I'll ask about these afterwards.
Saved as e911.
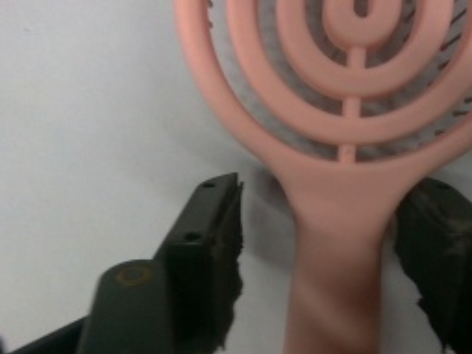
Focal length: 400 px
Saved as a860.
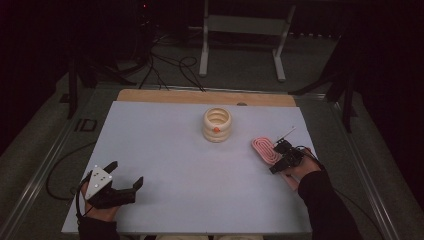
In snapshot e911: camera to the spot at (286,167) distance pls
0.080 meters.

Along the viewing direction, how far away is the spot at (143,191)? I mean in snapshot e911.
0.118 meters.

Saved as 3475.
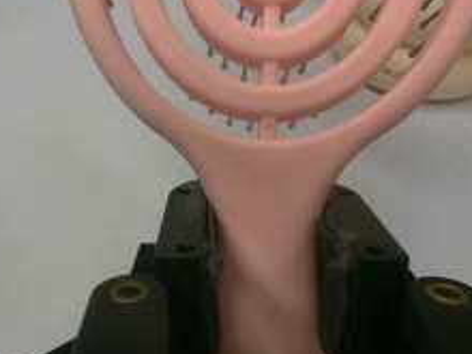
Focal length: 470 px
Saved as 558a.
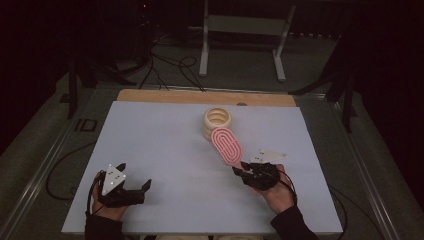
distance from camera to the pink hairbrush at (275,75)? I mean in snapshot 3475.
0.081 meters.

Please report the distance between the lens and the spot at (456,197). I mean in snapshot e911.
0.076 meters.

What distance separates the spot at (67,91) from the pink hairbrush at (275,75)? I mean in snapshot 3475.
0.212 meters.

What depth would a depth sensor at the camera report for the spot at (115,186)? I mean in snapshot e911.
0.119 meters.

